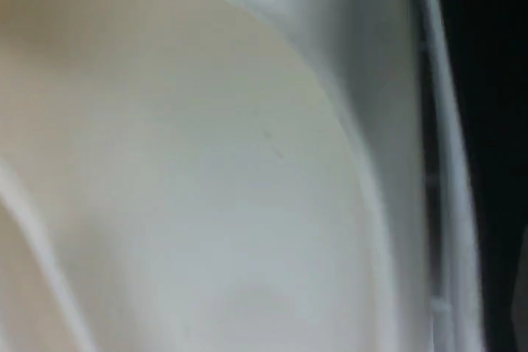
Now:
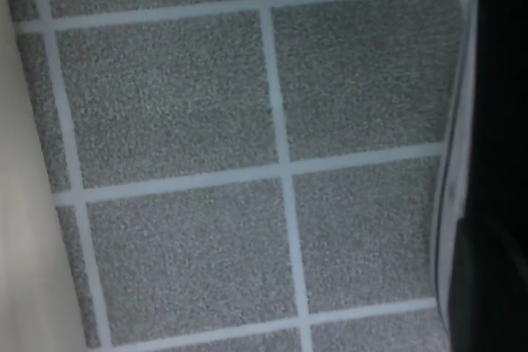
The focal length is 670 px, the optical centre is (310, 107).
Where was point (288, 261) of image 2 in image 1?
out of view
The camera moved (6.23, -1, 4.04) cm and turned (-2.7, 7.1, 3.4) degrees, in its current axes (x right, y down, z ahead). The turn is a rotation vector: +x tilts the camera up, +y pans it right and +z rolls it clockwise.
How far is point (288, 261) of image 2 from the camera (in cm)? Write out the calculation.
Match in image 1: out of view, so can't triangulate
Depth: about 16.8 cm
